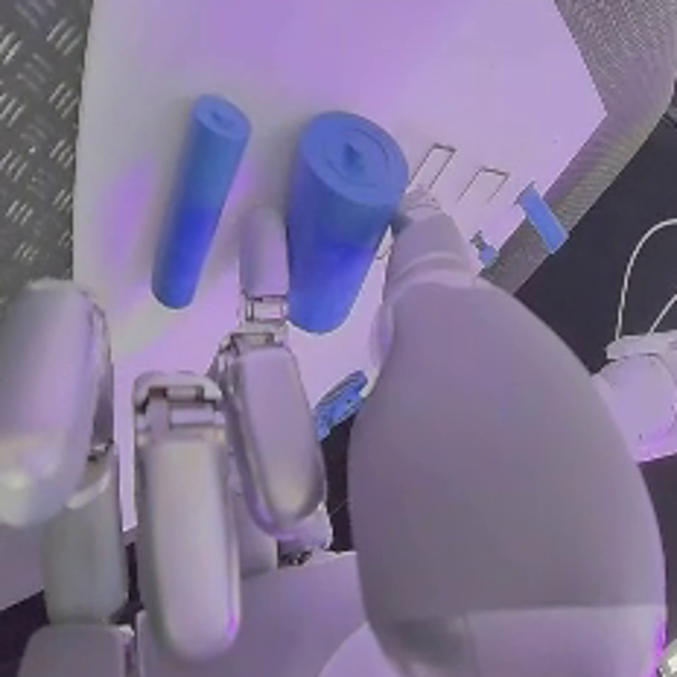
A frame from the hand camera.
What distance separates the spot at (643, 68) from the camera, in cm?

About 26.2cm from the camera.

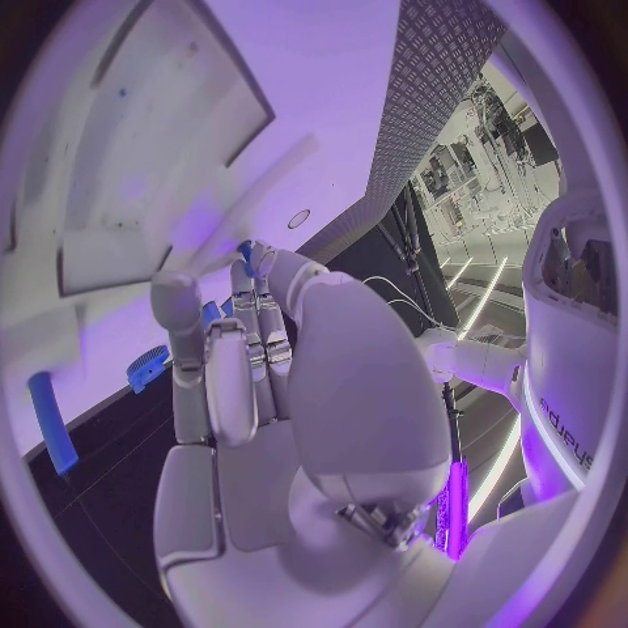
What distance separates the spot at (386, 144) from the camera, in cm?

About 12.3cm from the camera.

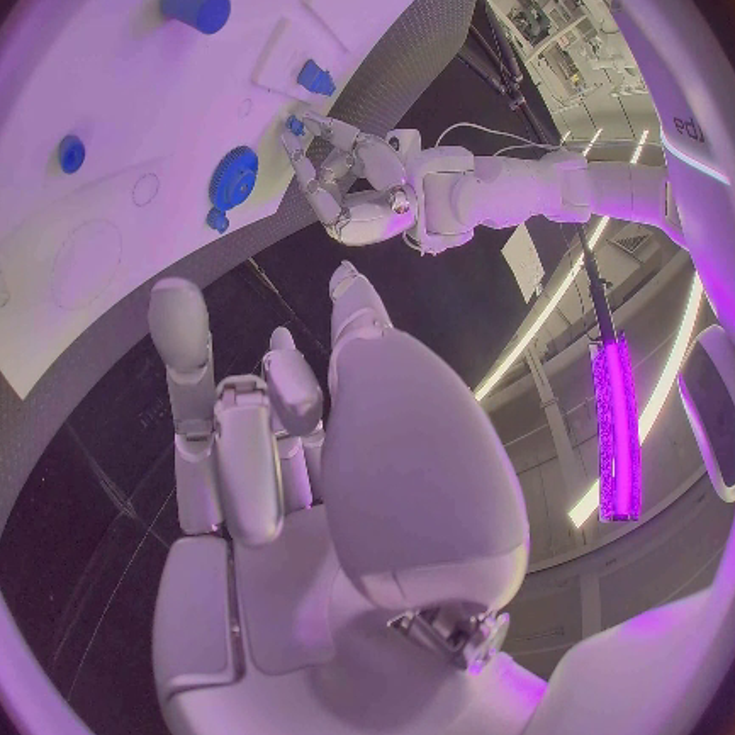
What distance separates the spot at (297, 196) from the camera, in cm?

About 37.8cm from the camera.

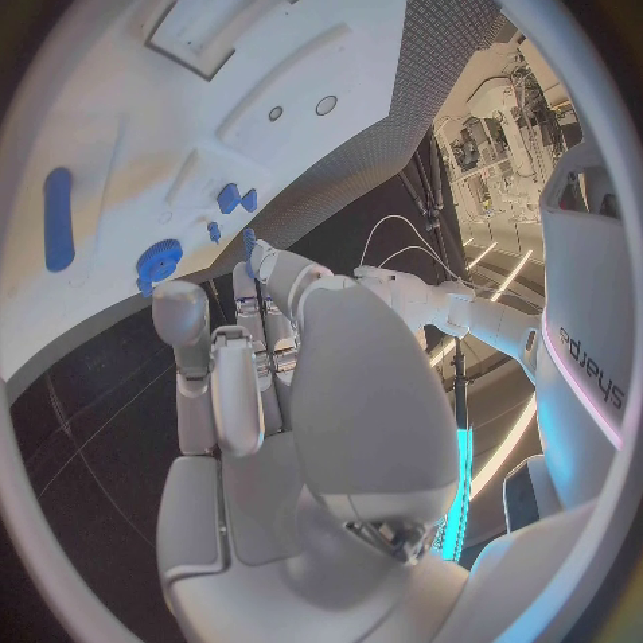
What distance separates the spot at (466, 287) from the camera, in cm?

About 40.1cm from the camera.

